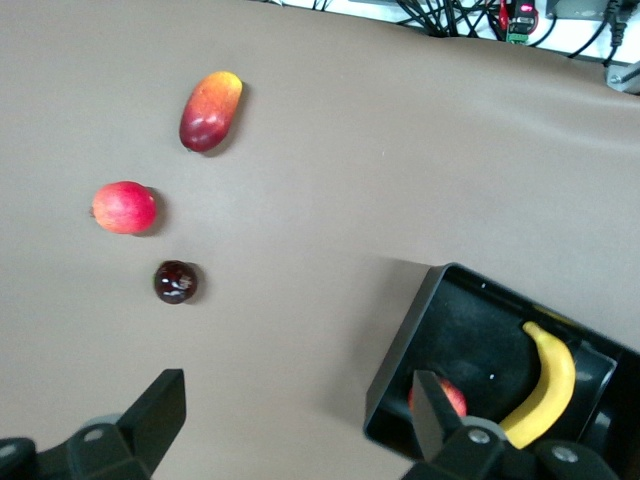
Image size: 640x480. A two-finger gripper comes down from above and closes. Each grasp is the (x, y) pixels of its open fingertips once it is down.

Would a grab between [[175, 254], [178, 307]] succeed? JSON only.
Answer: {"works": true}

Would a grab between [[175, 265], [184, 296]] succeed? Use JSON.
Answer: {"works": false, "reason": "too_narrow"}

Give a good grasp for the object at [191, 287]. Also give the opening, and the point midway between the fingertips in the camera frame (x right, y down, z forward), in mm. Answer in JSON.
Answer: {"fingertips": [[172, 253], [187, 308]], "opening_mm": 82, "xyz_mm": [-207, 52, 557]}

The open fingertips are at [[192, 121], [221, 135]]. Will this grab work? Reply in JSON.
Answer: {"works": false, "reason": "too_narrow"}

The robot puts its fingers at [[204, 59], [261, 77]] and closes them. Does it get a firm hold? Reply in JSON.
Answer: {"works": false, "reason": "misses"}

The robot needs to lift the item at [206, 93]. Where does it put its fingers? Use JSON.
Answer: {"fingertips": [[186, 96], [243, 115]]}

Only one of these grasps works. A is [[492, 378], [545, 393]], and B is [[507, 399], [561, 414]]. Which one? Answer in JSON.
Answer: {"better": "B", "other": "finger_hits_object"}

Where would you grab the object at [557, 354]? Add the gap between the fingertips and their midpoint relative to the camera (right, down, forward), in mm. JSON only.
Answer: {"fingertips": [[518, 384], [570, 403]], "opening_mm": 77, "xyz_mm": [312, 211, 542]}

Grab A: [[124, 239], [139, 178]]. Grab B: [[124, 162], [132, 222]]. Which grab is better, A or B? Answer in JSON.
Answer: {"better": "A", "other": "finger_hits_object"}

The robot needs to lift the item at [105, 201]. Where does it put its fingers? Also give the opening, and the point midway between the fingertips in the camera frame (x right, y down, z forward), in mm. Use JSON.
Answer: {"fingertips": [[123, 239], [131, 176]], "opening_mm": 90, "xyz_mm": [-276, -51, 544]}

